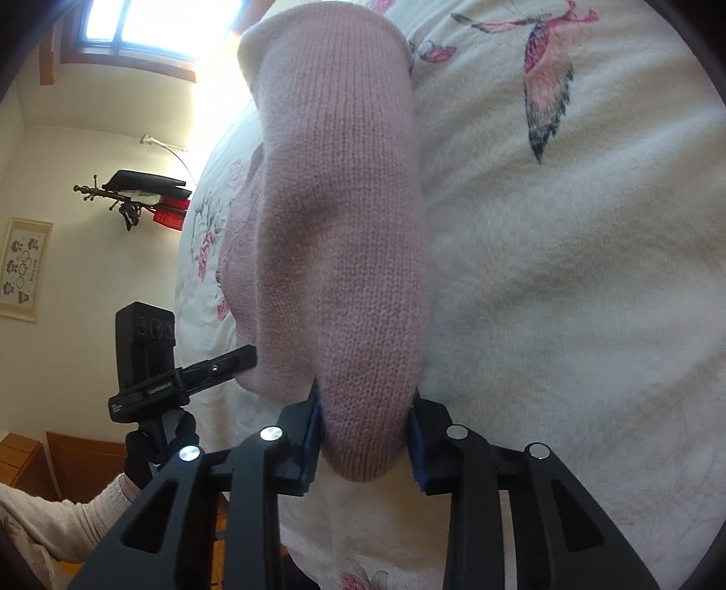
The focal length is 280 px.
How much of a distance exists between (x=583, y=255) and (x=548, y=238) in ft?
0.066

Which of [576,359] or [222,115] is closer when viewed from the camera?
[576,359]

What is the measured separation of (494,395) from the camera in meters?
0.129

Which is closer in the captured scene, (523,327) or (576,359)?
(576,359)

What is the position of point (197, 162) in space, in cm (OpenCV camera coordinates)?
(-156.5, -138.8, 202.5)

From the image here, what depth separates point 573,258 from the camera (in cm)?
10.4

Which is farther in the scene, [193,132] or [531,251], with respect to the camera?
[193,132]

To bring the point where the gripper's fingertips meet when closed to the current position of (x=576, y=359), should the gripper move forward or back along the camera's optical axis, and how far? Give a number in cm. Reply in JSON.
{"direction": "back", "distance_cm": 2.7}

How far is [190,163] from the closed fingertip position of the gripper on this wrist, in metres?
2.837

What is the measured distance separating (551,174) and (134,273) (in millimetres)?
2570

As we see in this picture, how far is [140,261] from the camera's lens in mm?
1761

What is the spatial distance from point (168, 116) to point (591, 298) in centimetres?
281.7

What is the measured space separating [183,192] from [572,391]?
2.350m

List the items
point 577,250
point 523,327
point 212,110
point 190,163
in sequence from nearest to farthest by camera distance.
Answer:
point 577,250, point 523,327, point 212,110, point 190,163

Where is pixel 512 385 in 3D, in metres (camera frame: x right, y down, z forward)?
(0.075, 0.038, 0.123)

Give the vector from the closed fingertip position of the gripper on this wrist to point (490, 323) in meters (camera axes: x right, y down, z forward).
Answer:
(0.065, -0.030, 0.006)

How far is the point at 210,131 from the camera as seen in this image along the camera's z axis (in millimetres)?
1821

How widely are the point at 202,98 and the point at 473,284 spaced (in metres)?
2.521

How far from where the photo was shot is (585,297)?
10.0cm

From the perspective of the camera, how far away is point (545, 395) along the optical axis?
0.111 m

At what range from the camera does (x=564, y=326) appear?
0.108 m

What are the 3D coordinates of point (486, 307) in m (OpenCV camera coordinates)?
(0.064, -0.002, 0.137)

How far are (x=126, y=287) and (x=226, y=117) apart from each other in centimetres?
161.9

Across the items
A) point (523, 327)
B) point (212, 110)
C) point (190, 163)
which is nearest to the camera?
point (523, 327)

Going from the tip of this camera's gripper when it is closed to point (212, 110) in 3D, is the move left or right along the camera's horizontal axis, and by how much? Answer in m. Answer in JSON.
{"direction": "left", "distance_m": 1.246}

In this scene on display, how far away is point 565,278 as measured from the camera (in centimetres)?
10.8

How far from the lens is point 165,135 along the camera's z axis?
1.684 metres
